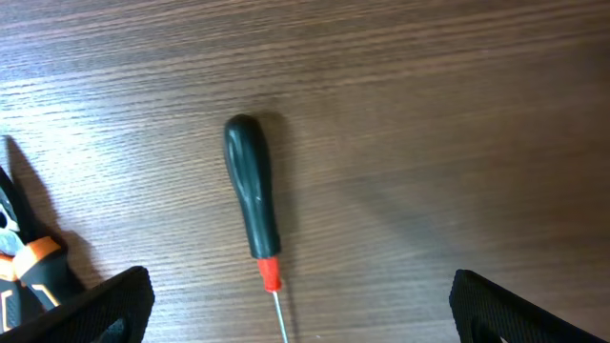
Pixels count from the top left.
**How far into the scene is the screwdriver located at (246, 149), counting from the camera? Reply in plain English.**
The screwdriver located at (246, 149) is at a depth of 15.3 cm.

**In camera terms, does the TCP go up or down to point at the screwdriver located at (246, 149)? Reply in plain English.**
From the wrist cam's viewpoint, getting the tool on the screwdriver located at (246, 149) means going up.

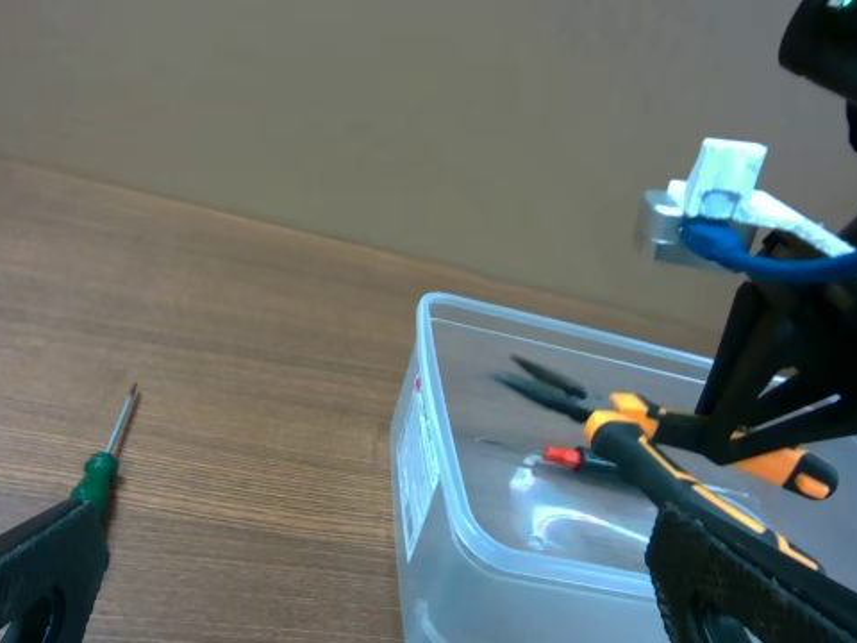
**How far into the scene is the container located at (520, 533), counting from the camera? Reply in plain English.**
The container located at (520, 533) is at a depth of 33.4 cm.

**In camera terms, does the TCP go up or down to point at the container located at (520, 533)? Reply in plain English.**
From the wrist cam's viewpoint, getting the tool on the container located at (520, 533) means going down.

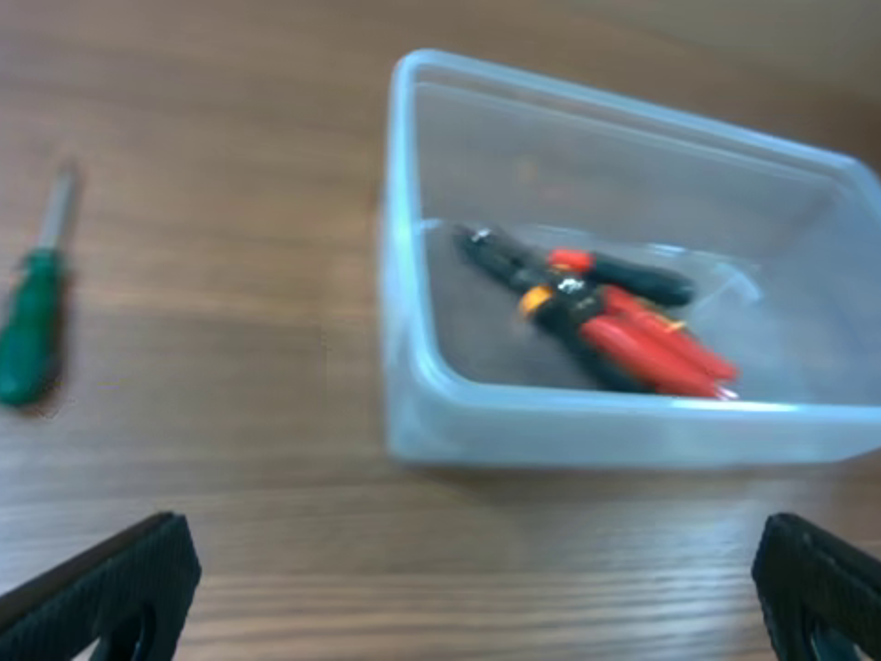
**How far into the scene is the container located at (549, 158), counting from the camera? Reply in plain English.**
The container located at (549, 158) is at a depth of 34.8 cm.

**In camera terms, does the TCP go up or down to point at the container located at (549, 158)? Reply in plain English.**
From the wrist cam's viewpoint, getting the tool on the container located at (549, 158) means going up.

